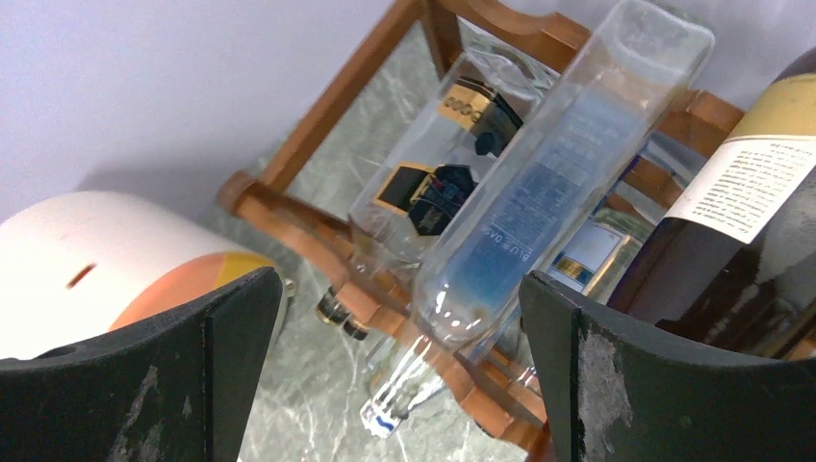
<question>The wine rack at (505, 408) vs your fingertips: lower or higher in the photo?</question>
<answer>In the photo, the wine rack at (505, 408) appears lower than the fingertips.</answer>
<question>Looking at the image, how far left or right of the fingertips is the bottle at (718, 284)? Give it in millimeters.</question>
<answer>About 134 millimeters to the right, I think.</answer>
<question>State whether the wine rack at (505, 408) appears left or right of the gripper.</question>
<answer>Right, I think.</answer>
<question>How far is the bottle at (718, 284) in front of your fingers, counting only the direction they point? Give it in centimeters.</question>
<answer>Around 1.3 centimeters to go.</answer>
